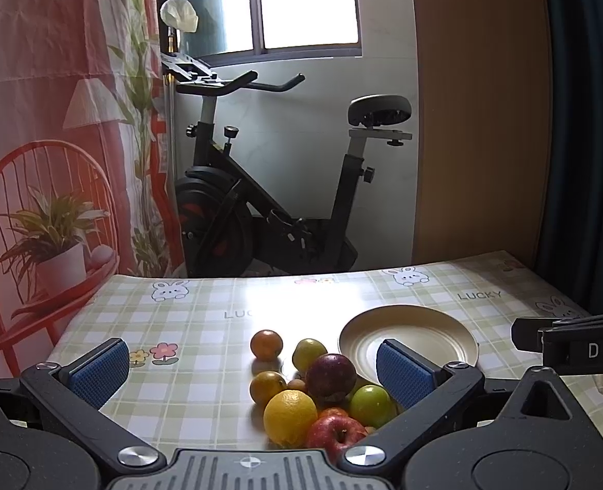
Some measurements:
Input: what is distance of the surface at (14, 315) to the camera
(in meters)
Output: 0.587 meters
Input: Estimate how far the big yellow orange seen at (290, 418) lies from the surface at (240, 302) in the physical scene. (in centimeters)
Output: 31.8 centimeters
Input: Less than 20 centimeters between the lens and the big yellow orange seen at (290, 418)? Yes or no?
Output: no
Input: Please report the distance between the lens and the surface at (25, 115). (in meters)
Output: 0.586 meters
